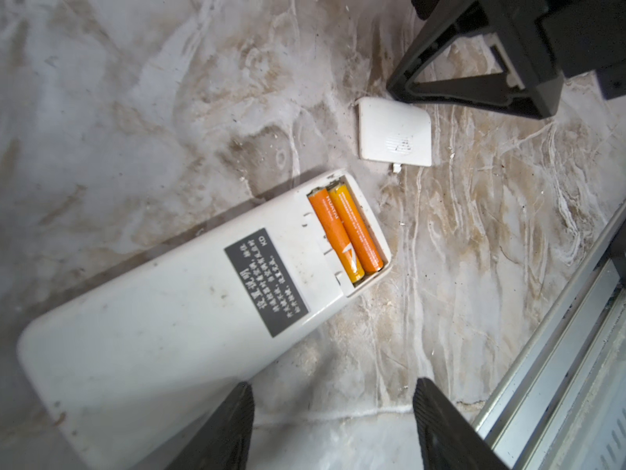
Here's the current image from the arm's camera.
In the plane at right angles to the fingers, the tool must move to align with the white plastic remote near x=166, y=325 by 6 centimetres to the left and 2 centimetres up.
